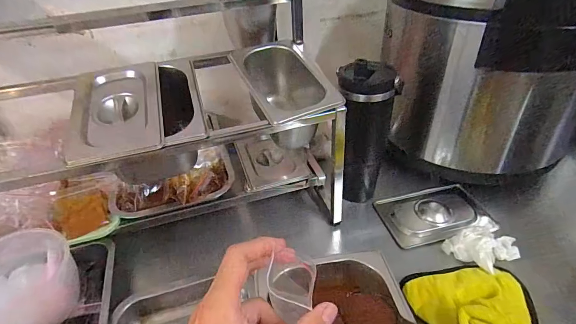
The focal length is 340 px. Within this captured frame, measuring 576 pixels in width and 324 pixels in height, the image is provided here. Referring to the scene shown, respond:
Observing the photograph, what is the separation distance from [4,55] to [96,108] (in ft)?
0.997

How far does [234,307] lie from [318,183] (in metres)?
0.409

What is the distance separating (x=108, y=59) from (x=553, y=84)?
0.802m

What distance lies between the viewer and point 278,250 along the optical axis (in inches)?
10.88

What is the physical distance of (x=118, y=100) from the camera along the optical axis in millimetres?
445

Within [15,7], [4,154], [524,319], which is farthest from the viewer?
[4,154]

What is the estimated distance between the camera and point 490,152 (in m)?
0.635

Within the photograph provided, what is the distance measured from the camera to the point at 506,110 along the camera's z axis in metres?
0.605

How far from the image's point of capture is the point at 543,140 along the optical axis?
624mm

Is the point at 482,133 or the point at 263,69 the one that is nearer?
the point at 263,69

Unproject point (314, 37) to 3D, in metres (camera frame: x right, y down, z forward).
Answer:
(0.059, -0.280, 0.761)

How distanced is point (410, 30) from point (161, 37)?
46.8 centimetres

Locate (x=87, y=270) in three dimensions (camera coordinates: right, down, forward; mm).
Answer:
(-301, 162, 497)

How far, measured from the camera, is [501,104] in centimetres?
59.9

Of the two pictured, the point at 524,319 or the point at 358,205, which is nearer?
the point at 524,319

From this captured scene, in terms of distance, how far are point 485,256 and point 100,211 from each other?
0.595 m

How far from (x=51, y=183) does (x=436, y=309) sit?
0.614 meters

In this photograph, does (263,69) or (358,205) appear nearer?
(263,69)

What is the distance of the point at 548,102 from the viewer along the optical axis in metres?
0.587

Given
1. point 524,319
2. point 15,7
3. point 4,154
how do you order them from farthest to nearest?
1. point 4,154
2. point 15,7
3. point 524,319

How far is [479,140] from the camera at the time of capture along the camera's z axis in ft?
2.056

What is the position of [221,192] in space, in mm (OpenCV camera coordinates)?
(-111, 50, 557)

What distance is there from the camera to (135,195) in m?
0.532
